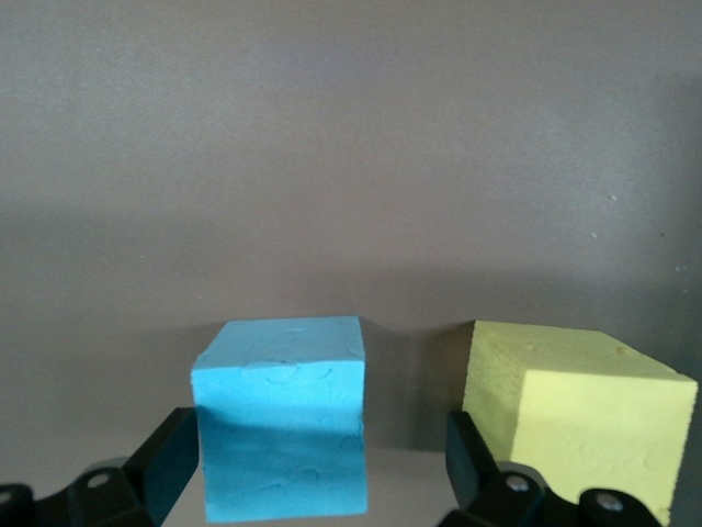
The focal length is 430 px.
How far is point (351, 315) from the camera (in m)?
0.202
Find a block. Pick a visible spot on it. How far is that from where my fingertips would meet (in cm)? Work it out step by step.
Where the fingertips would meet: pixel (325, 419), depth ~ 16.4 cm
Block: pixel (279, 383), depth ~ 14.7 cm
Ahead = object depth - fingertip depth = 14.7 - 16.4 = -1.7 cm
Right of the fingertips ~ -1.5 cm
Down from the fingertips ~ -1.9 cm
Distance = sqrt(ahead**2 + right**2 + down**2) = sqrt((-1.7)**2 + (-1.5)**2 + (-1.9)**2) = 3.0 cm
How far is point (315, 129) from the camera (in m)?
0.187
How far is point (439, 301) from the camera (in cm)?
20.3
